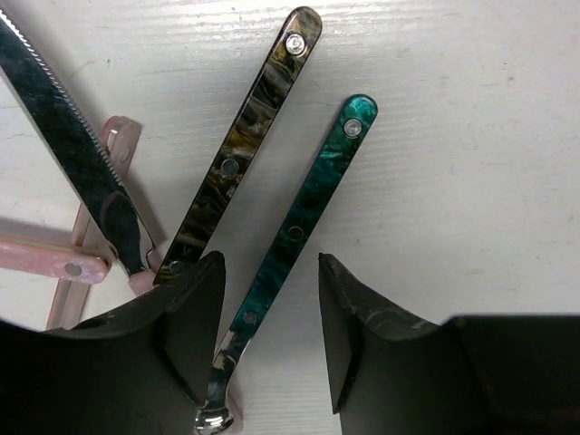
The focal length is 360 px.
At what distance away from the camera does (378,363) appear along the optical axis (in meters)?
0.053

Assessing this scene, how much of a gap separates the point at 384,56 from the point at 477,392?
0.126 metres

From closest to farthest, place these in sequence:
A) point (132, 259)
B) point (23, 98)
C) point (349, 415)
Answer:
1. point (349, 415)
2. point (23, 98)
3. point (132, 259)

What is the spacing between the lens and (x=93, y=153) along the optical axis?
13.2 cm

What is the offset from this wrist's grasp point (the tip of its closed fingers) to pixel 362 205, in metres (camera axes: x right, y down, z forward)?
(0.040, -0.024, 0.007)

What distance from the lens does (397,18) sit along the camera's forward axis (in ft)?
0.410

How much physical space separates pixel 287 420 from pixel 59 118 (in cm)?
20.4

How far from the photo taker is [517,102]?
13.8 centimetres

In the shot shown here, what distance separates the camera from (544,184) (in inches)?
6.00

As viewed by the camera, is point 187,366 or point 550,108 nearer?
point 187,366

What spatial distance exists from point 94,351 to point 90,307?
0.151m

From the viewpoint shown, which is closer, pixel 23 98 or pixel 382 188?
pixel 23 98

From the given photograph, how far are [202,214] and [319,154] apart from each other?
52mm

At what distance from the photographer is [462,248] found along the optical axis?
0.166 meters

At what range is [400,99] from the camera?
137 mm

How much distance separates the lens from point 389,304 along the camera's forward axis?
89 millimetres

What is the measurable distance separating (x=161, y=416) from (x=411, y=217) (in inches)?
4.92

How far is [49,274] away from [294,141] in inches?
4.78

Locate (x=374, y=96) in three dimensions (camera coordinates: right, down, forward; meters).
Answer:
(0.035, -0.048, 0.136)

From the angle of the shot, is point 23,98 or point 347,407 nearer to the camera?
point 347,407

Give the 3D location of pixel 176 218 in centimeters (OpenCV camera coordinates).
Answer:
(-4.8, -0.1, 15.8)

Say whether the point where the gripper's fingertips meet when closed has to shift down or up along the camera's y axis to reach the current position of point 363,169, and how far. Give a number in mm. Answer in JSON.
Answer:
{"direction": "up", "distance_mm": 38}

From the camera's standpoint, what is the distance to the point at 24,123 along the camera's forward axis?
0.139 meters

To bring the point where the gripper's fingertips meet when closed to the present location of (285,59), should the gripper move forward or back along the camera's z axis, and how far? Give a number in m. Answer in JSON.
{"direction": "back", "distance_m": 0.027}

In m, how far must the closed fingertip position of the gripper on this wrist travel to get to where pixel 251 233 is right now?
0.019

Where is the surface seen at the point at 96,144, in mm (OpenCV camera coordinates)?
(-69, -28, 131)

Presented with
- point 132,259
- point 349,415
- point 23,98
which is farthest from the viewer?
point 132,259
